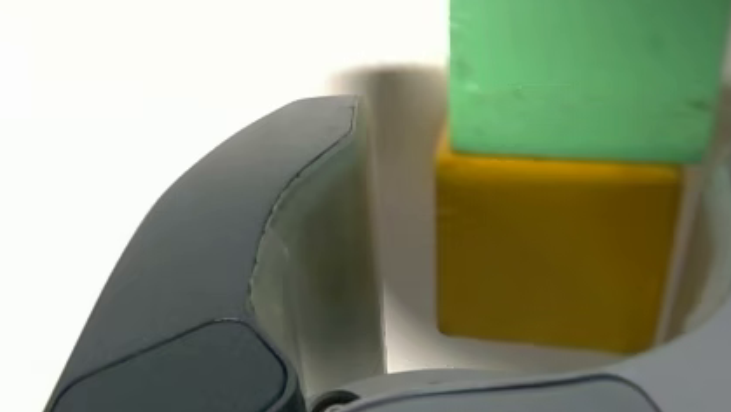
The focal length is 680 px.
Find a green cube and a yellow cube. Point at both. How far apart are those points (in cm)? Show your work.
Green cube: at (583, 25), depth ≈ 10.4 cm
Yellow cube: at (555, 254), depth ≈ 11.8 cm
Gap in the image plane ≈ 3.7 cm
Depth gap = 11.8 - 10.4 = 1.4 cm
Total distance = √(gap in the image plane² + depth gap²) = √(3.7² + 1.4²) = 4.0 cm
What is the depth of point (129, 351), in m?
0.07
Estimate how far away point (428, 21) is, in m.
0.15
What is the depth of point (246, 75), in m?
0.16
